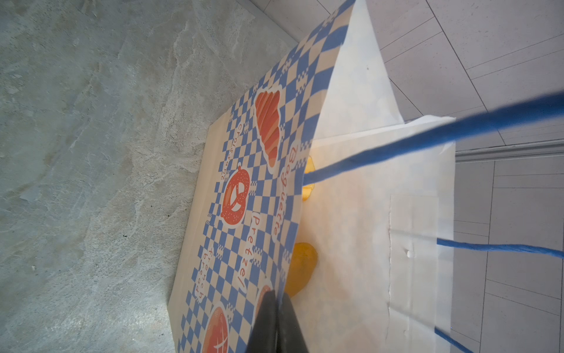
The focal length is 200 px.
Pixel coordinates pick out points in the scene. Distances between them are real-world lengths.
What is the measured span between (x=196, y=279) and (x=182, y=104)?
235 mm

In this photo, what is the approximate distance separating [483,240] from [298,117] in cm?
88.1

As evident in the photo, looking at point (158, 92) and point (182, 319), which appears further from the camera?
point (158, 92)

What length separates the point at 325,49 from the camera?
9.4 centimetres

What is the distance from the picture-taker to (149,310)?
0.924ft

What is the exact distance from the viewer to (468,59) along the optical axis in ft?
1.341

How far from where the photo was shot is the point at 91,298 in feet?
0.815

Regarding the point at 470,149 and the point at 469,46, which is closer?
the point at 469,46

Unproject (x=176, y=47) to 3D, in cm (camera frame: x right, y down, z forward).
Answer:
(-14.9, -18.7, 29.4)

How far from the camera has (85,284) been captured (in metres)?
0.246

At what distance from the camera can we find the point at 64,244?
0.772ft

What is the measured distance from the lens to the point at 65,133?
0.769 feet

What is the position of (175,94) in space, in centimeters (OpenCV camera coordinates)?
(-15.2, -12.1, 29.4)

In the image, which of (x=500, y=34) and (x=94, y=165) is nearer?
(x=94, y=165)

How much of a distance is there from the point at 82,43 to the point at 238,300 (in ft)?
1.101

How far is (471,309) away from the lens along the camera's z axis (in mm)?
630

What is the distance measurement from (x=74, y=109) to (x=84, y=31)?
0.092 meters

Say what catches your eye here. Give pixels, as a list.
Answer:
- yellow roll (300, 268)
